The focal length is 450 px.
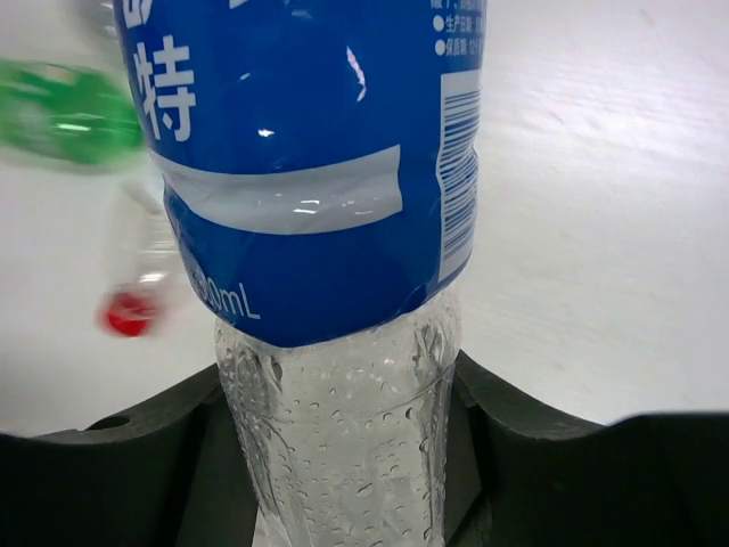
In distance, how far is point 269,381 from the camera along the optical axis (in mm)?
87

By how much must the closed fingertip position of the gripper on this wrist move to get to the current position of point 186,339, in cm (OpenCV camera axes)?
(-12.5, 2.6, 17.4)

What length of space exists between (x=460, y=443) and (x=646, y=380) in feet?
0.719

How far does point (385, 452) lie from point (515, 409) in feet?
0.089

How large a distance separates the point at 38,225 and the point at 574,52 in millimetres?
394

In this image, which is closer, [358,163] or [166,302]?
[358,163]

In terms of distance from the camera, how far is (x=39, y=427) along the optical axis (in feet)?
1.212

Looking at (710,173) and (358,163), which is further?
(710,173)

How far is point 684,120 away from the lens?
233 mm

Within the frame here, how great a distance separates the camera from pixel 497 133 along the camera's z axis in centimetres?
25.6

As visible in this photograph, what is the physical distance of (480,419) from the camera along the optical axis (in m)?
0.074

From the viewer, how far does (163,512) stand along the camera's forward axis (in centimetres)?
6.4

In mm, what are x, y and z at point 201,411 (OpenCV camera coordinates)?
(-30, 25, 81)

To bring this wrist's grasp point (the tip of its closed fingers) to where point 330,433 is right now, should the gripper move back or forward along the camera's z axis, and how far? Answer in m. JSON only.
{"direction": "back", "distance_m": 0.063}

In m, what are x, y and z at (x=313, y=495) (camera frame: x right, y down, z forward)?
(-0.011, 0.045, 0.092)

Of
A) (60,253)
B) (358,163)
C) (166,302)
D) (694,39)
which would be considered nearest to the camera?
(358,163)

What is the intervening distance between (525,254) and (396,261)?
209 millimetres

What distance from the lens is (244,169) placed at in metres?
0.061

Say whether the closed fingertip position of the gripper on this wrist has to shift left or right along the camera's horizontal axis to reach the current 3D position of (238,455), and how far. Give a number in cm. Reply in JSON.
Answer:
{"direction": "left", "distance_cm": 2.3}

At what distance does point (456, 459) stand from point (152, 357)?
0.995 ft

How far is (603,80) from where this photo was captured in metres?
0.240

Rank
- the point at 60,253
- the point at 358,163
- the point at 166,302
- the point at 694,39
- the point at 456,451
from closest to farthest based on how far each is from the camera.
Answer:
the point at 358,163 → the point at 456,451 → the point at 694,39 → the point at 166,302 → the point at 60,253

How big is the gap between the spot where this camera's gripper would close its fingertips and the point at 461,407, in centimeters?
7.0

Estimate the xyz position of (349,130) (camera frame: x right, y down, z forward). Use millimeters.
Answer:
(-2, -19, 60)

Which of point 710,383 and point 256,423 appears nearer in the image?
point 256,423

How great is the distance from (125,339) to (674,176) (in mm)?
373

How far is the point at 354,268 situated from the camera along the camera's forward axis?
6.8 centimetres
